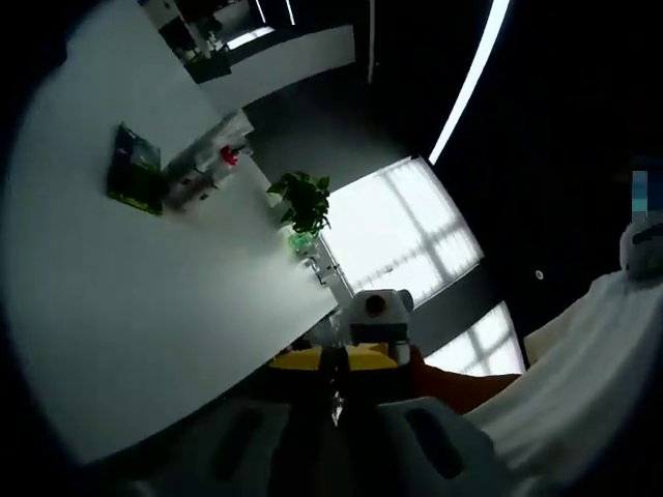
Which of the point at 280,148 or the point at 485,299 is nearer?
the point at 485,299

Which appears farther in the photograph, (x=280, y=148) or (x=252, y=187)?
(x=280, y=148)

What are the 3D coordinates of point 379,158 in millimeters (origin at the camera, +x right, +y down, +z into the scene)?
(615, -1234, 2791)

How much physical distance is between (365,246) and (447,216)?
3.919 ft

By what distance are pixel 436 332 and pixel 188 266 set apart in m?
2.735

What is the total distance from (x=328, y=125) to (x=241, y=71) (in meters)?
1.534

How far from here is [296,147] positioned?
2.861 m

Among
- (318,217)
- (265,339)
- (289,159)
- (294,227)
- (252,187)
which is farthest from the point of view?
(289,159)

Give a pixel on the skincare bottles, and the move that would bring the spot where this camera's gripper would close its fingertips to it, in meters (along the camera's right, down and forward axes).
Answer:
[202, 166], offset (-0.203, -0.179, 0.153)

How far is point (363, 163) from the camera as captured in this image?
278.9cm

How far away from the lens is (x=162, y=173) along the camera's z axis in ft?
0.882

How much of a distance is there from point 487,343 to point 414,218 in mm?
2021

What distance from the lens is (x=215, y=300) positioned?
0.311 meters

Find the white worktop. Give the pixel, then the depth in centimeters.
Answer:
(155, 311), 17.7 centimeters

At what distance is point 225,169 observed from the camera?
323 mm

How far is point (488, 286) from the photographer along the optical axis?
2.389 m

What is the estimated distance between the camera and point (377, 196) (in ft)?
9.024

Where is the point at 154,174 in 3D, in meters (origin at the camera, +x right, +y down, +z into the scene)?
(-0.299, -0.123, 0.255)

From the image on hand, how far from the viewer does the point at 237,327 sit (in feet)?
1.084

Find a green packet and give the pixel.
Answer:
(135,171)
